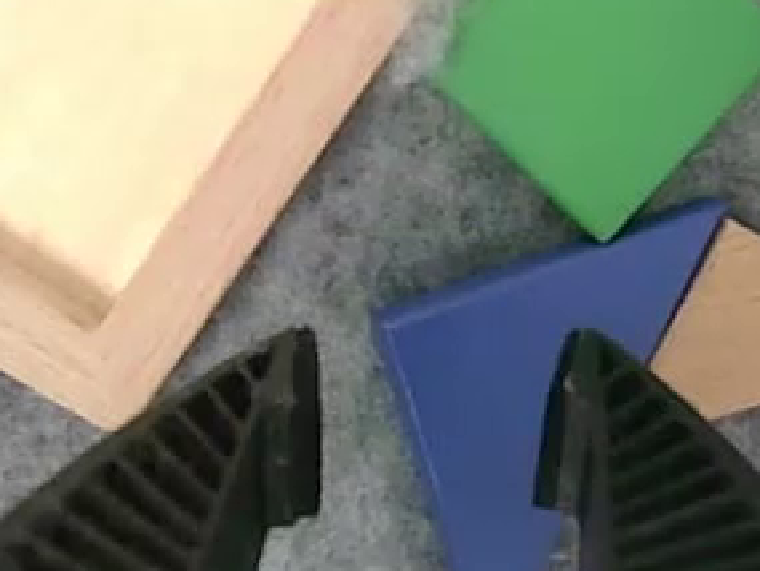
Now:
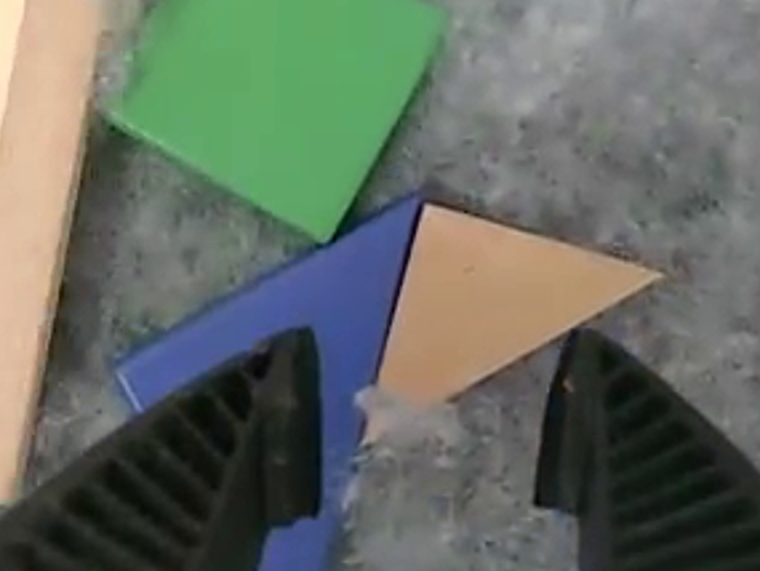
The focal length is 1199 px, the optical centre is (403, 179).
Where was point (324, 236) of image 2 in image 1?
[605, 232]
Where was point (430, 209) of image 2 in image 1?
[731, 226]
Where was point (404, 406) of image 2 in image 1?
hidden
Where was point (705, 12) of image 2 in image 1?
out of view
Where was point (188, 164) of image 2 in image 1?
[483, 126]
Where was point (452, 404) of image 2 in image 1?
hidden
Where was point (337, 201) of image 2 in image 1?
[628, 197]
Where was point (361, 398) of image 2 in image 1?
hidden
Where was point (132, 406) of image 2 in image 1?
[380, 358]
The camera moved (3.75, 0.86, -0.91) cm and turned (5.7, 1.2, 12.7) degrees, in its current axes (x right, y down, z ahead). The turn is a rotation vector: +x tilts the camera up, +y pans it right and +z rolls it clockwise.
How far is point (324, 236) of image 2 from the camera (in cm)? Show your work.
Same point in image 1: (605, 232)
Lens distortion: small
Corrected for the turn = (605, 232) rotated by (-5.7, -1.2, -12.7) degrees = (601, 308)
Disparity in x = 601 - 324 = 277 px
Pixels from centre = 601 - 403 = 198 px
Depth = (focal length * move right - pixels from centre * move ahead) / disparity = (1199 * 3.75 - 198 * (-0.91)) / 277 = (4496.25 - (-180.18)) / 277 = 4676.43 / 277 = 16.9 cm
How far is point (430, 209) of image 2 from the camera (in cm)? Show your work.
Same point in image 1: (731, 226)
Lens distortion: small
Corrected for the turn = (731, 226) rotated by (-5.7, -1.2, -12.7) degrees = (722, 274)
Disparity in x = 722 - 430 = 292 px
Pixels from centre = 722 - 403 = 319 px
Depth = (focal length * move right - pixels from centre * move ahead) / disparity = (1199 * 3.75 - 319 * (-0.91)) / 292 = (4496.25 - (-290.29)) / 292 = 4786.54 / 292 = 16.4 cm
